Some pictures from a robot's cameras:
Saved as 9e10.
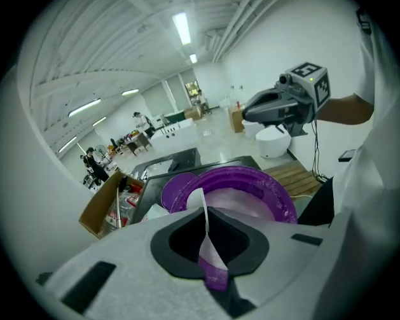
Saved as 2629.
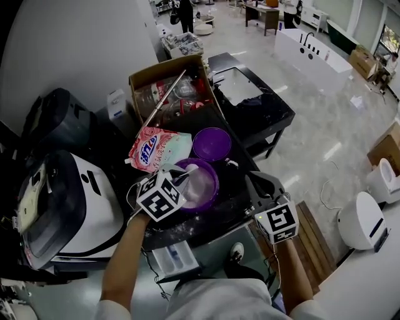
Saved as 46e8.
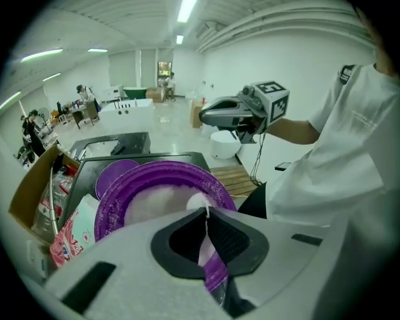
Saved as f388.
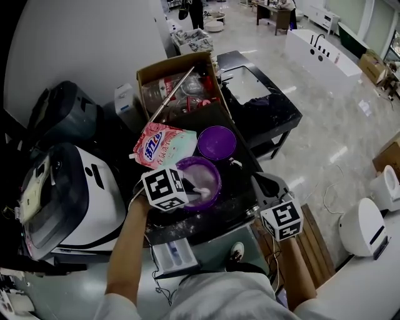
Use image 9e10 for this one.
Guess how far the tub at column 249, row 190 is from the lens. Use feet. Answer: 0.5 ft
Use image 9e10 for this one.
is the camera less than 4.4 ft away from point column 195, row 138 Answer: No
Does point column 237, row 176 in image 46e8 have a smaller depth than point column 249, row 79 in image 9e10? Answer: Yes
